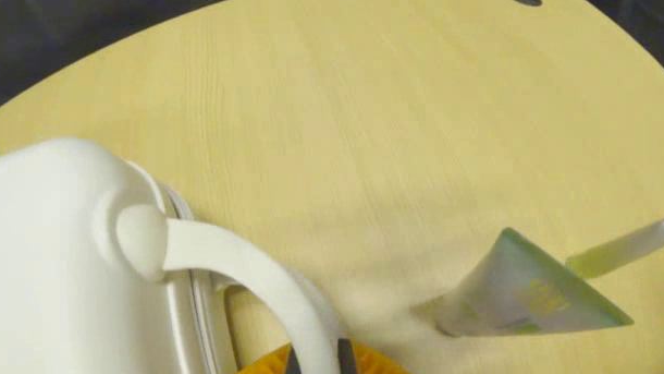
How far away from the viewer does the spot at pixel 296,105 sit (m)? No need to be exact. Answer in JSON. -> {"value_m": 0.36}
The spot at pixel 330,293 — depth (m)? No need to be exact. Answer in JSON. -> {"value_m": 0.26}
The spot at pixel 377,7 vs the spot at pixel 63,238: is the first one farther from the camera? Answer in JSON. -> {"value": true}
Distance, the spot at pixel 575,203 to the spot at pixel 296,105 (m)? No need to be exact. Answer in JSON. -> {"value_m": 0.31}
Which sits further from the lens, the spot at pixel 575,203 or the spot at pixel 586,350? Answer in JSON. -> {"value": "spot at pixel 575,203"}
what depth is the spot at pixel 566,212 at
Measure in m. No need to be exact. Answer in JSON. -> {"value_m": 0.27}
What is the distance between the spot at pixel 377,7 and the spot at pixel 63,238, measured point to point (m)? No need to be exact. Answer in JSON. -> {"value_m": 0.49}
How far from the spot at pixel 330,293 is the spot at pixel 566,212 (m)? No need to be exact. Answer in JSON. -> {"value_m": 0.23}
